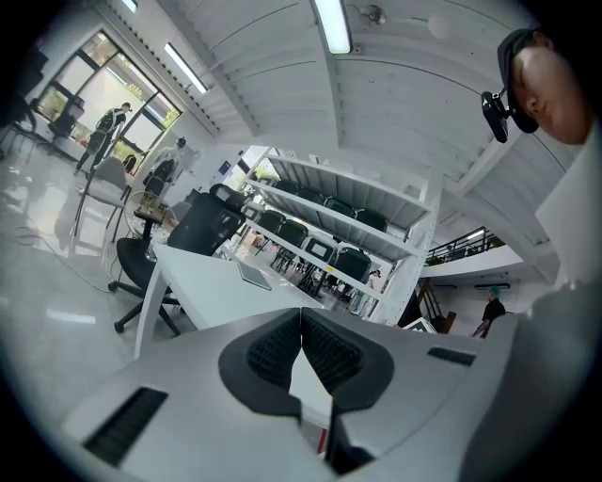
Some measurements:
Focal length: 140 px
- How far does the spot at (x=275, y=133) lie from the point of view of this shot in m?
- 2.85 m.
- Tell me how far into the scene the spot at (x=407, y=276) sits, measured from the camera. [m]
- 1.16 m.
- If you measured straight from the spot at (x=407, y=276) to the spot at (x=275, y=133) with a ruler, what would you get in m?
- 3.67 m.
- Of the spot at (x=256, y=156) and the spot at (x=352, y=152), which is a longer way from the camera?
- The spot at (x=256, y=156).
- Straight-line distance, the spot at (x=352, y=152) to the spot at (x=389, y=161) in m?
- 0.62 m.
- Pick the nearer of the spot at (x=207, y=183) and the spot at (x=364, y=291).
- The spot at (x=364, y=291).
